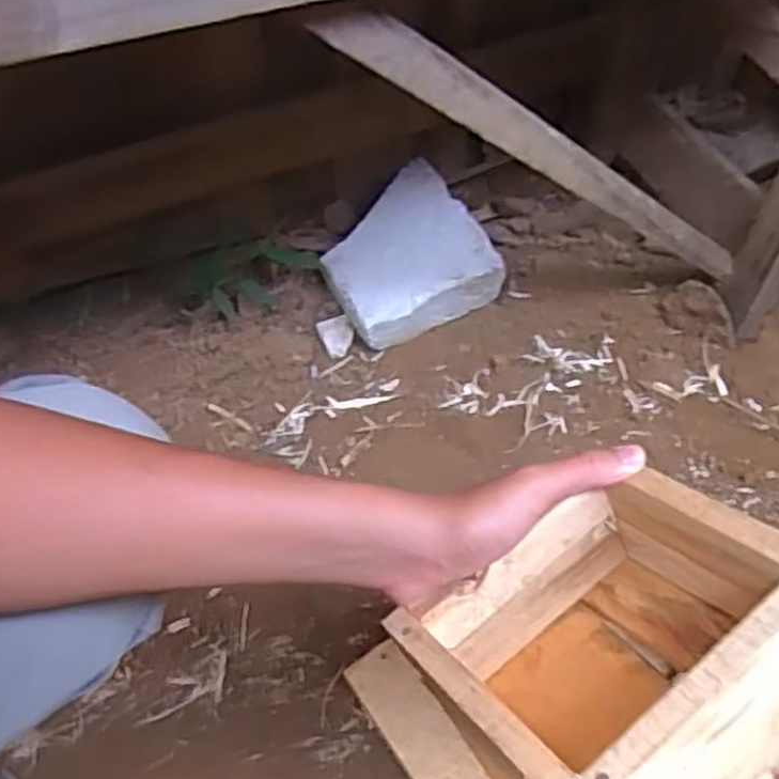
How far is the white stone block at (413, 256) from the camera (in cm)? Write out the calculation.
Edge pixels: (345, 316), (475, 219)
Actual span ≈ 21.4 cm
Span in pixels = √((475 - 345)² + (316 - 219)²) = 162 px
Focal length ≈ 810 px
Depth = focal length · actual span / span in pixels = 810 · 21.4 / 162 = 107.0 cm
